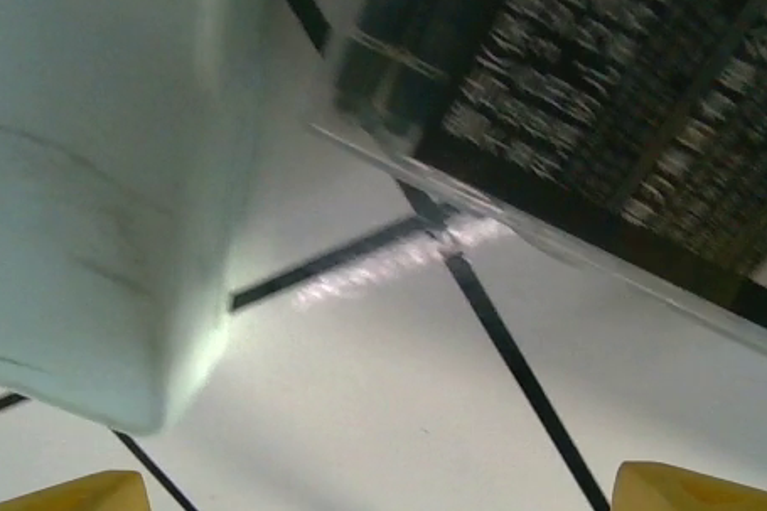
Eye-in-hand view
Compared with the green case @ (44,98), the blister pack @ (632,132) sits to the right in the photo.
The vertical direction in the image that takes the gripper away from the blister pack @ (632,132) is down.
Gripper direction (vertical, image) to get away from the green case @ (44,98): down.
